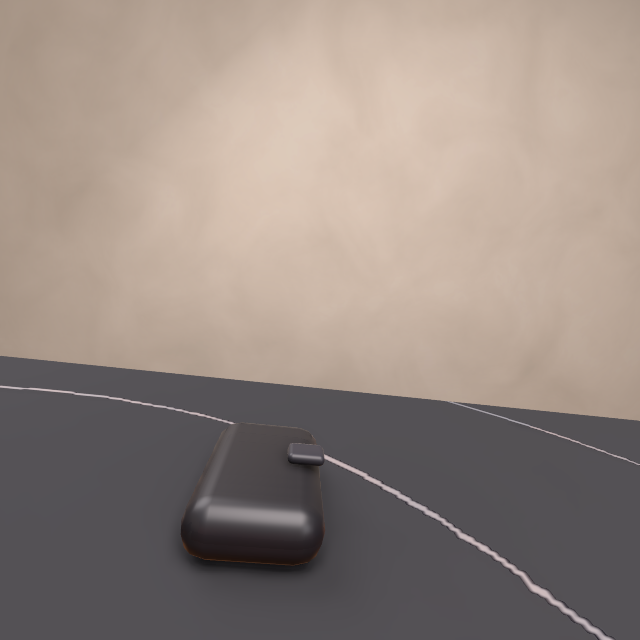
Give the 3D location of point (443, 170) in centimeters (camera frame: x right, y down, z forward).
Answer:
(45.9, -55.6, 137.2)

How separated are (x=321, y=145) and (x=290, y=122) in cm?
13.5

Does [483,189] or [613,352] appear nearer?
[483,189]

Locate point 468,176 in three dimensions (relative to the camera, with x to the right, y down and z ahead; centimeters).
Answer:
(55.6, -53.7, 138.0)

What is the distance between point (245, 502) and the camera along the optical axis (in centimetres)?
16.0

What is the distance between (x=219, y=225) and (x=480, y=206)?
0.982 metres

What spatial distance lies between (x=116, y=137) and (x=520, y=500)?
155.0cm

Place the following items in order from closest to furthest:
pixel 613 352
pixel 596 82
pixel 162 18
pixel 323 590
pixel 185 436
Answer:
pixel 323 590 < pixel 185 436 < pixel 162 18 < pixel 596 82 < pixel 613 352

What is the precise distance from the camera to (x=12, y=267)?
1337mm

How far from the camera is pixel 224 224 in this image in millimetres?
1356

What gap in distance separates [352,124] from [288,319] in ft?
2.455

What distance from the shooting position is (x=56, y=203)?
4.313 ft

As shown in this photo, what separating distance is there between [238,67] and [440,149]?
2.540ft

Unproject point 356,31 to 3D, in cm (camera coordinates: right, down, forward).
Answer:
(12.8, -100.9, 129.0)

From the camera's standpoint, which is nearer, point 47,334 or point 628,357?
point 47,334

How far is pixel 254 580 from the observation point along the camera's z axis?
0.154 m

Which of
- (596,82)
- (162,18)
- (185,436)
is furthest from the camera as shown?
(596,82)

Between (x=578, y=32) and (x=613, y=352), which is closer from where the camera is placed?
(x=578, y=32)

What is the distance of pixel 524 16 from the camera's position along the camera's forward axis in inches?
51.69

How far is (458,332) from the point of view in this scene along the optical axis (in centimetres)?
146.2

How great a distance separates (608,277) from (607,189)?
338 millimetres

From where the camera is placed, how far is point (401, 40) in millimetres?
1302

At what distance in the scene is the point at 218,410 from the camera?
0.320 m
